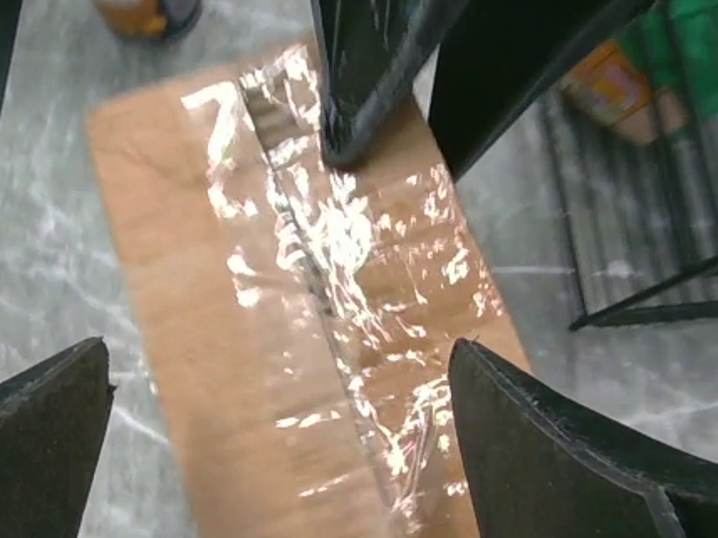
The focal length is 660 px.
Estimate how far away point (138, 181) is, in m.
0.203
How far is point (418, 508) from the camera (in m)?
0.172
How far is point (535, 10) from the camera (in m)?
0.195
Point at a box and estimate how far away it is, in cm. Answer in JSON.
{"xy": [306, 294], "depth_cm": 18.8}
